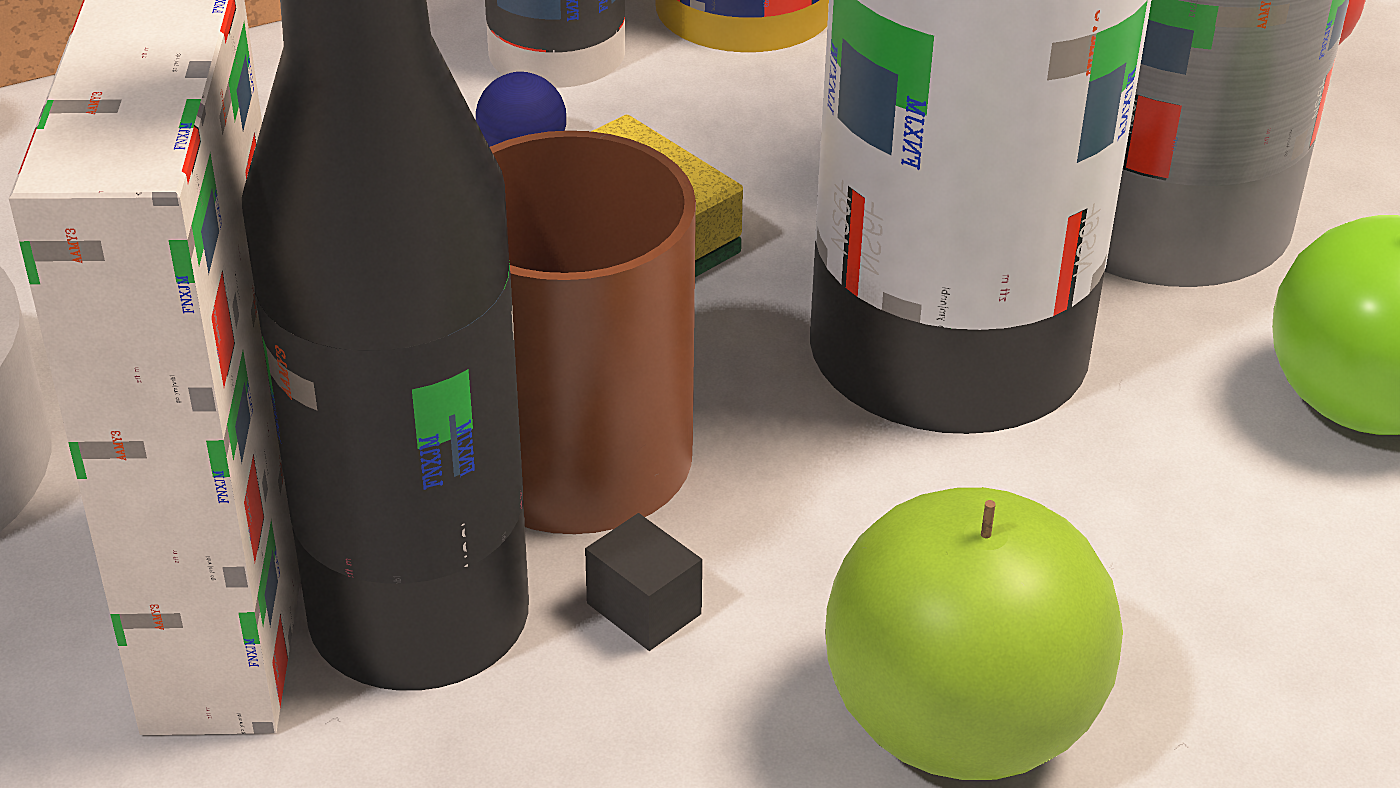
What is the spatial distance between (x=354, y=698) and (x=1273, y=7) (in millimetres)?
331

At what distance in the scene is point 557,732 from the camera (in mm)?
544

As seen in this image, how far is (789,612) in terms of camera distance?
57.7 cm

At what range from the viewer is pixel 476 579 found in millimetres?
537

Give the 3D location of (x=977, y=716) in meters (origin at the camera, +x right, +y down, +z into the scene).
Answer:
(0.065, 0.075, 0.494)

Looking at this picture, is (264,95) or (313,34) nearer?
(313,34)

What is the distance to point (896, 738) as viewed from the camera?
507mm

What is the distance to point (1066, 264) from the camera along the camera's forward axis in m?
0.602

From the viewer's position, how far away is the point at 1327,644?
57.0 centimetres

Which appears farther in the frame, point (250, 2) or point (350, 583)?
point (250, 2)

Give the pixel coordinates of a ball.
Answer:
(519, 107)

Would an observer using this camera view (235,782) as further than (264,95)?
No

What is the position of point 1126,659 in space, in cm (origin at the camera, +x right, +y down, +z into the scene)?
(11.4, 7.1, 56.5)

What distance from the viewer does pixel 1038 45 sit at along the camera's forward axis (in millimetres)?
547

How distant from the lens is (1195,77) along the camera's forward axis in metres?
0.639

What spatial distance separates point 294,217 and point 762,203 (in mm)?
282

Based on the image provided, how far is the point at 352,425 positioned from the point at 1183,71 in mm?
288

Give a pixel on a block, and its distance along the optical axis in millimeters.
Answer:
(644, 581), 556 millimeters

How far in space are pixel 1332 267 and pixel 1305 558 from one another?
0.084 metres
